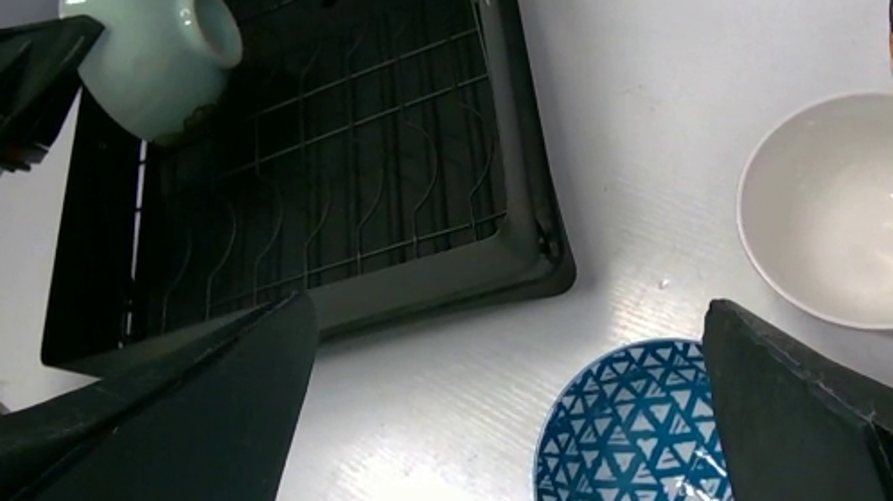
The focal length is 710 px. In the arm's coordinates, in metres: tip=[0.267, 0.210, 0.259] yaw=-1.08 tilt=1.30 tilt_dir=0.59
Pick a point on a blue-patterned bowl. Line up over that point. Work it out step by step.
Blue-patterned bowl: at (633, 491)
Spot straight below the gripper: (685, 435)
Error right in the picture ≈ -0.027 m
Error up in the picture ≈ -0.025 m
Picture right, in the arm's axes = (cos(yaw), sin(yaw)) = (cos(-1.08), sin(-1.08)) = (0.471, -0.882)
Picture up, in the arm's axes = (-sin(yaw), cos(yaw)) = (0.882, 0.471)
Move = error right · picture right + error up · picture up = -0.027 · (0.471, -0.882) + (-0.025) · (0.882, 0.471) = (-0.035, 0.012) m
Target = tip + move = (0.267, 0.210) + (-0.035, 0.012) = (0.232, 0.222) m
Length of the move = √((-0.035)² + 0.012²) = 0.037 m
Lined up to begin with (within 0.02 m)? 0.037 ≥ 0.02, so no
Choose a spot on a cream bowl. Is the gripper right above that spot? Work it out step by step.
Cream bowl: at (881, 207)
Spot straight below the gripper: (685, 435)
Error right in the picture ≈ 0.107 m
Error up in the picture ≈ 0.109 m
Picture right, in the arm's axes = (cos(yaw), sin(yaw)) = (cos(-1.08), sin(-1.08)) = (0.471, -0.882)
Picture up, in the arm's axes = (-sin(yaw), cos(yaw)) = (0.882, 0.471)
Move = error right · picture right + error up · picture up = 0.107 · (0.471, -0.882) + 0.109 · (0.882, 0.471) = (0.147, -0.043) m
Target = tip + move = (0.267, 0.210) + (0.147, -0.043) = (0.414, 0.167) m
Length of the move = √(0.147² + (-0.043)²) = 0.153 m
Lined up (within 0.02 m)? 0.153 ≥ 0.02, so no
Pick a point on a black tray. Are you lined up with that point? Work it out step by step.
Black tray: at (365, 171)
Spot straight below the gripper: (685, 435)
Error right in the picture ≈ -0.193 m
Error up in the picture ≈ 0.174 m
Picture right, in the arm's axes = (cos(yaw), sin(yaw)) = (cos(-1.08), sin(-1.08)) = (0.471, -0.882)
Picture up, in the arm's axes = (-sin(yaw), cos(yaw)) = (0.882, 0.471)
Move = error right · picture right + error up · picture up = -0.193 · (0.471, -0.882) + 0.174 · (0.882, 0.471) = (0.063, 0.252) m
Target = tip + move = (0.267, 0.210) + (0.063, 0.252) = (0.330, 0.462) m
Length of the move = √(0.063² + 0.252²) = 0.260 m
Lined up (within 0.02 m)? 0.260 ≥ 0.02, so no
